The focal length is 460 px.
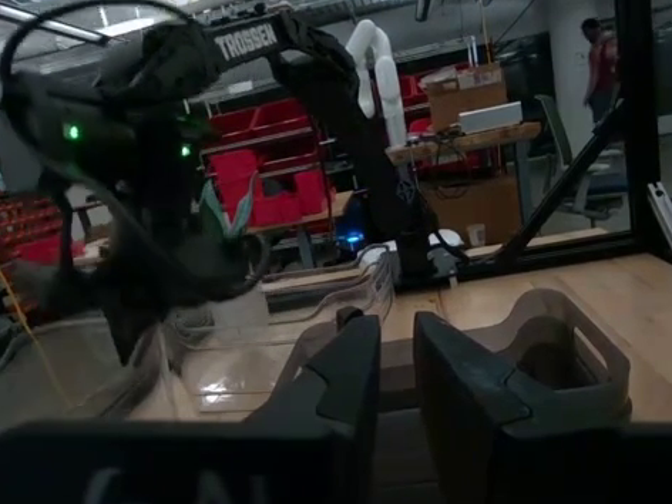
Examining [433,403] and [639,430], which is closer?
[639,430]

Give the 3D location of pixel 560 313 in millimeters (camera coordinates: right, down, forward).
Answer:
(162, 45, 323)

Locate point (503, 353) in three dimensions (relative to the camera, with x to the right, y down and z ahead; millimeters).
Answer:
(131, 80, 352)

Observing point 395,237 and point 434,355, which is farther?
point 395,237

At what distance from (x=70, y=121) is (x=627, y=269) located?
708mm

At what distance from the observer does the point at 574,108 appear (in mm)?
3979

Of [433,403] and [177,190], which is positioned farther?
[177,190]

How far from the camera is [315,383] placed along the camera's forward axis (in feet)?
0.229

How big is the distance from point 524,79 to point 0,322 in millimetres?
4906

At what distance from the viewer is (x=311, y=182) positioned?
2.543 metres

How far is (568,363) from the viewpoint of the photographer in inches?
12.63

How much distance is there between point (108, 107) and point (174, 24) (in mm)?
82

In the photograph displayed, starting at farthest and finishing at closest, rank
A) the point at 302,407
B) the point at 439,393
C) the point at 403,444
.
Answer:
the point at 403,444, the point at 439,393, the point at 302,407

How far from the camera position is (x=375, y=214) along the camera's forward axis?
0.706 meters

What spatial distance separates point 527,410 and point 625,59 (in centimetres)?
78.0

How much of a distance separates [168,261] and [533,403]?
332 mm

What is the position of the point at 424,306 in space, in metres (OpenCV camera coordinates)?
(0.135, 0.083, 0.689)

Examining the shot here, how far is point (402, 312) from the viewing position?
0.688 metres

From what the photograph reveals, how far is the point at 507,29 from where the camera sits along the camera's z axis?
4.004 metres

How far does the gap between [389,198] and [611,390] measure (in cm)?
49.9

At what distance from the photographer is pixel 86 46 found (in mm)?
4432

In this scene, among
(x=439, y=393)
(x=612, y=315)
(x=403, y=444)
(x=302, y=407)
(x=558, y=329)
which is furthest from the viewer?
(x=612, y=315)

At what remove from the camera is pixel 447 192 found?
2.433m
